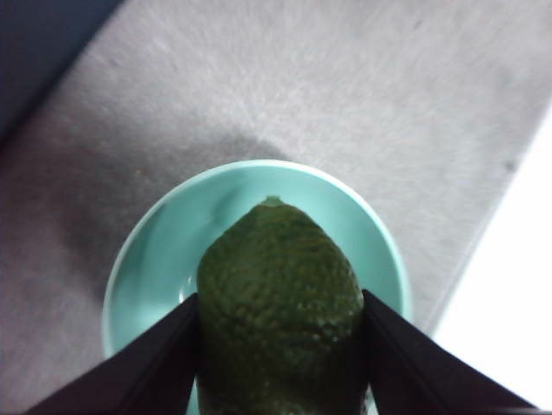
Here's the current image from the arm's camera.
The depth of point (394, 268) is 0.168 metres.
The distance separating point (538, 222) and point (384, 402) is roughly 0.220 metres.
Of the pair point (538, 222) and point (384, 402), the one farther out is point (538, 222).
As the crow flies, point (64, 316) to point (394, 268) is 0.155 metres.
The distance from the camera to point (383, 167) exceeds that to point (365, 385) by 0.127 metres.
The distance of point (365, 385) from point (383, 167) is about 0.151 metres.
